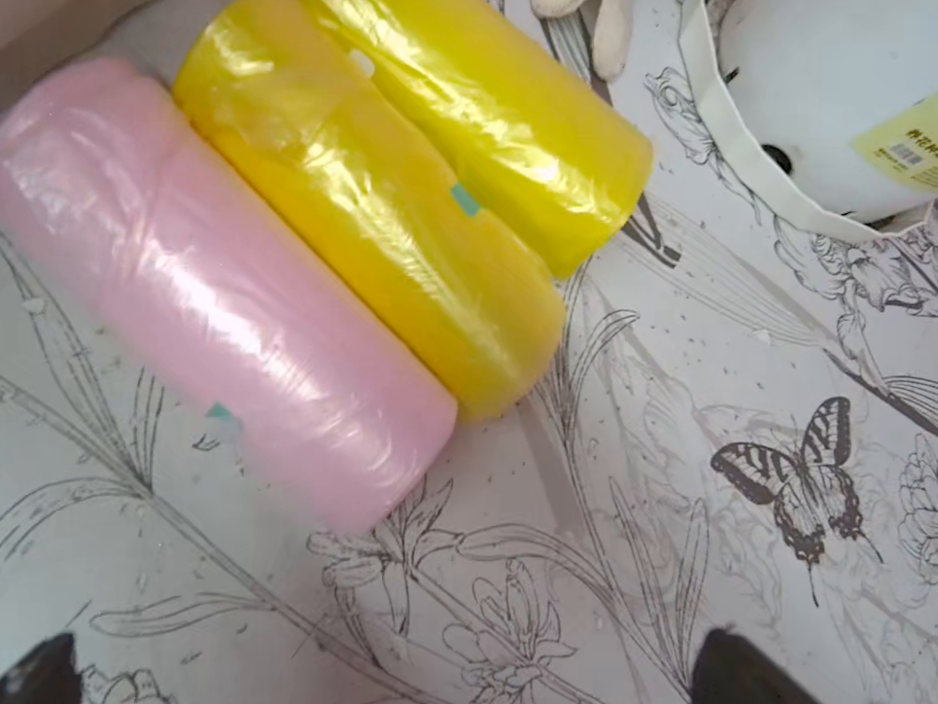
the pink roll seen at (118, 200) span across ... 48 mm
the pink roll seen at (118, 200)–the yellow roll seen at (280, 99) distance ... 51 mm
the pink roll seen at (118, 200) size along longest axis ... 128 mm
